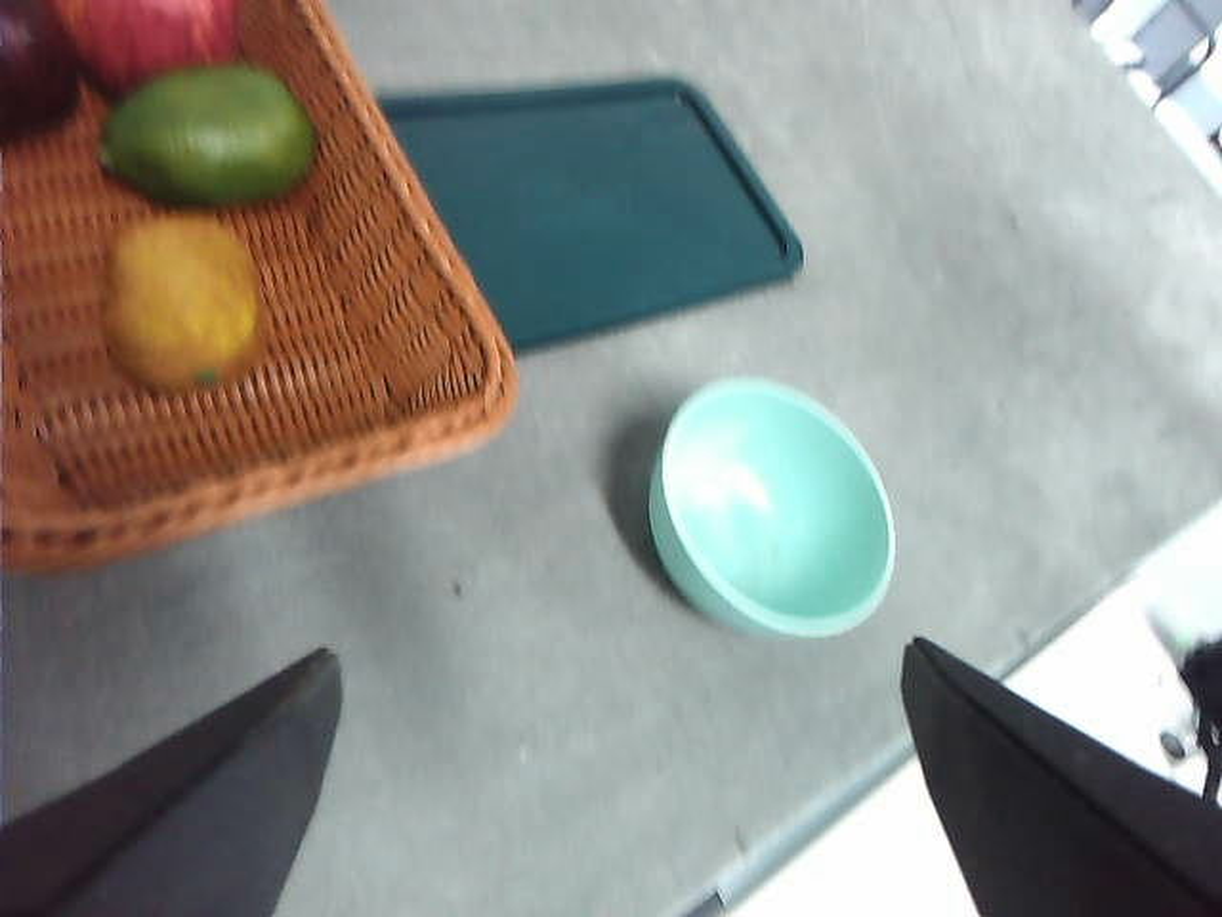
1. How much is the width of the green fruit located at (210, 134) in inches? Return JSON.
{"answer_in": 2.2}
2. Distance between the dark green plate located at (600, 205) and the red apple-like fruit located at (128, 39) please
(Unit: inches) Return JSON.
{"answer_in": 9.5}
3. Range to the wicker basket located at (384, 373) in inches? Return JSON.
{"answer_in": 15.2}
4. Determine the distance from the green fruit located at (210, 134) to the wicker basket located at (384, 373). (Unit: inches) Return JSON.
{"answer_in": 4.5}
